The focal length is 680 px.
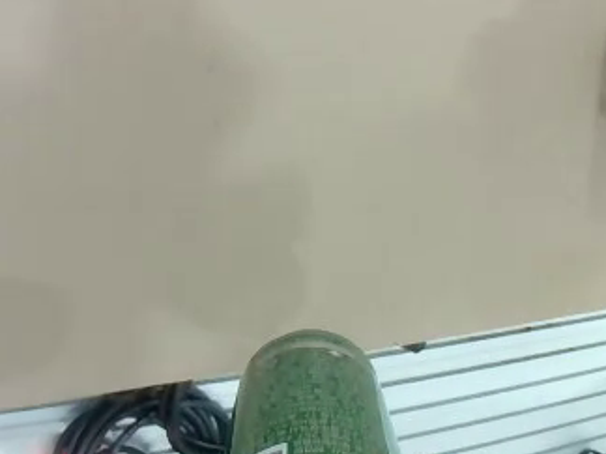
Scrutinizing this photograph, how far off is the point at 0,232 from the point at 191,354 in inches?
4.17

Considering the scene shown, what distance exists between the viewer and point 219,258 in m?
0.304

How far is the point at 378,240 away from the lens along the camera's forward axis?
33.6 cm

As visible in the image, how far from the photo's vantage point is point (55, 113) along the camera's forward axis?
0.831ft

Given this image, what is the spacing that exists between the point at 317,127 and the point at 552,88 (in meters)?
0.138

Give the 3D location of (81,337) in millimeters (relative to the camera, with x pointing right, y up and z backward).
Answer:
(-98, -47, -287)

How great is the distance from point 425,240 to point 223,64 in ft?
0.462

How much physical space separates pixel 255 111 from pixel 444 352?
32.8 cm

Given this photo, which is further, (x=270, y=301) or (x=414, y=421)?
(x=414, y=421)

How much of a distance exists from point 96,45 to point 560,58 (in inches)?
9.24

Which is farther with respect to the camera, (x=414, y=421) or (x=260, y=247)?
(x=414, y=421)

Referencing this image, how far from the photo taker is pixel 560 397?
0.628m

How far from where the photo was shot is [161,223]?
0.287 meters

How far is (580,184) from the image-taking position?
37.6 cm

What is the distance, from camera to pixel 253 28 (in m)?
0.275

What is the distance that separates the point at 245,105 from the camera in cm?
28.6

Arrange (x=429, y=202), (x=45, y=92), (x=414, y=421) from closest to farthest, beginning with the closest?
(x=45, y=92)
(x=429, y=202)
(x=414, y=421)

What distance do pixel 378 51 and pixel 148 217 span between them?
12.6 cm

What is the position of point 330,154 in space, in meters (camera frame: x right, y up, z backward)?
(0.012, 0.034, -0.310)

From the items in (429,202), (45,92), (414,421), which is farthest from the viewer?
(414,421)

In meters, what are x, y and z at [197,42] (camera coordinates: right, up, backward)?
(-0.042, 0.076, -0.267)

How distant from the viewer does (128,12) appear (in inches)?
9.92
